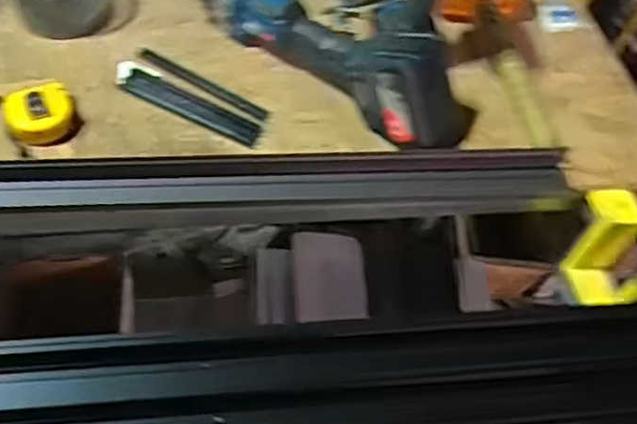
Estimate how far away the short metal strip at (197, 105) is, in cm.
77.9
